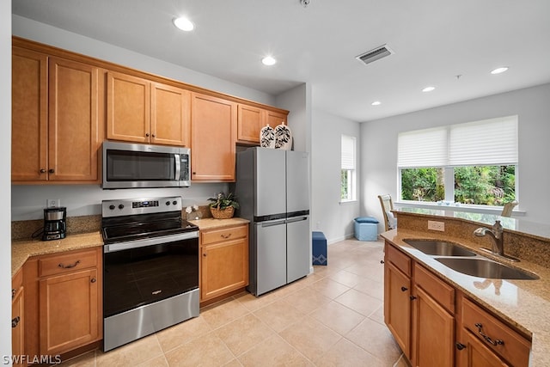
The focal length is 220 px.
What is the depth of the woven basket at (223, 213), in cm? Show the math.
Opposite edges: (210, 212), (234, 211)
Physical size ≈ 31.6 cm
Size in the image = √((234 - 210)² + (212 - 211)²) = 24 px
Depth = focal length · physical size / size in the image = 220 · 31.6 / 24 = 289.7 cm
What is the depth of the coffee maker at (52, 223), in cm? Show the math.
Opposite edges: (54, 207), (54, 240)
Physical size ≈ 27.8 cm
Size in the image = 240 - 207 = 33 px
Depth = focal length · physical size / size in the image = 220 · 27.8 / 33 = 185.3 cm
